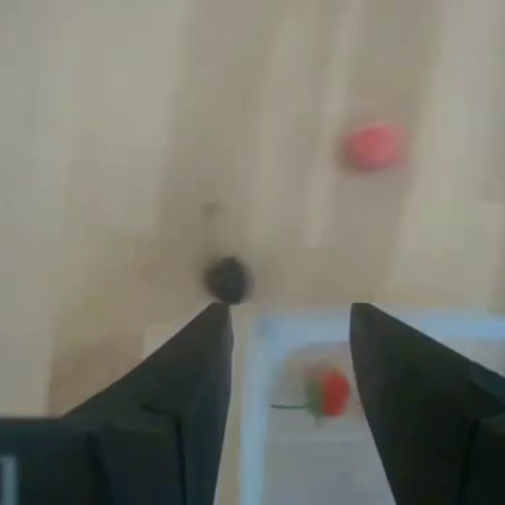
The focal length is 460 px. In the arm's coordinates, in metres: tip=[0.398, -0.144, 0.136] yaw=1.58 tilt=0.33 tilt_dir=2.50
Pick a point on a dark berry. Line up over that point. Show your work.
Dark berry: at (229, 281)
Going straight down, the gripper lands at: (204, 260)
Offset right in the picture ≈ 0.012 m
Offset up in the picture ≈ -0.010 m
Picture right, in the arm's axes = (cos(yaw), sin(yaw)) = (cos(1.58), sin(1.58)) = (-0.009, 1.000)
Picture up, in the arm's axes = (-sin(yaw), cos(yaw)) = (-1.000, -0.009)
Move = offset right × picture right + offset up × picture up = 0.012 × (-0.009, 1.000) + (-0.010) × (-1.000, -0.009) = (0.010, 0.012) m
New position = tip + move = (0.398, -0.144) + (0.010, 0.012) = (0.408, -0.132) m
Length of the move = √(0.010² + 0.012²) = 0.016 m
Already lined up (within 0.02 m)? 0.016 < 0.02, so yes
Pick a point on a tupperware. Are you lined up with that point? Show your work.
Tupperware: at (319, 460)
Going straight down, the gripper lands at: (204, 260)
Offset right in the picture ≈ 0.071 m
Offset up in the picture ≈ -0.127 m
Picture right, in the arm's axes = (cos(yaw), sin(yaw)) = (cos(1.58), sin(1.58)) = (-0.009, 1.000)
Picture up, in the arm's axes = (-sin(yaw), cos(yaw)) = (-1.000, -0.009)
Move = offset right × picture right + offset up × picture up = 0.071 × (-0.009, 1.000) + (-0.127) × (-1.000, -0.009) = (0.126, 0.072) m
New position = tip + move = (0.398, -0.144) + (0.126, 0.072) = (0.524, -0.072) m
Length of the move = √(0.126² + 0.072²) = 0.145 m
Lined up (within 0.02 m)? 0.145 ≥ 0.02, so no
